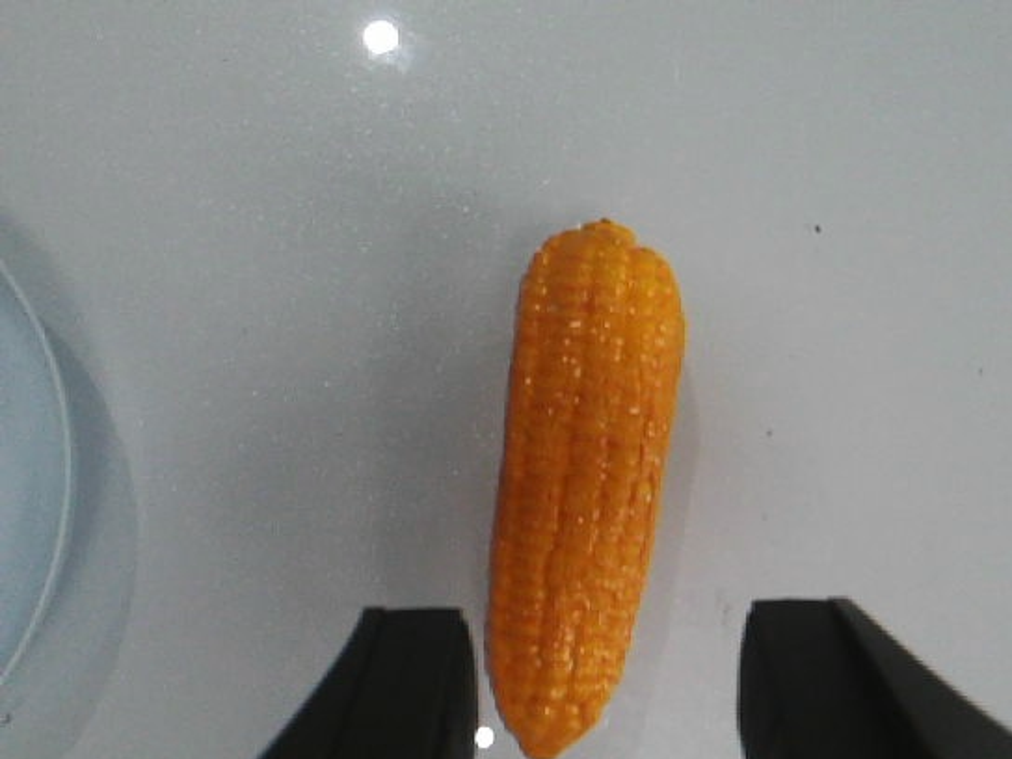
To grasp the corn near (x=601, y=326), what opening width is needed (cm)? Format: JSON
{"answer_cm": 4.1}
